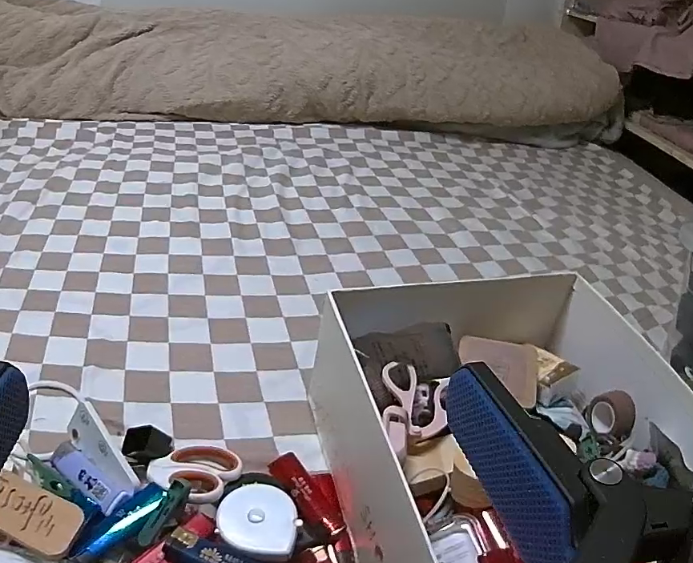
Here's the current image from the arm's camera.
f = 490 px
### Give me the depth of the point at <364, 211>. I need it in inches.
28.8 inches

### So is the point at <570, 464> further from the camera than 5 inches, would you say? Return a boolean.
False

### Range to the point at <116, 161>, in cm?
72.4 centimeters

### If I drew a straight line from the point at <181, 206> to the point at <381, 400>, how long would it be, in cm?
43.2 centimeters

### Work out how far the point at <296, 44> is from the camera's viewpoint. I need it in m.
0.963 meters

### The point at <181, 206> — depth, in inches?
25.5 inches

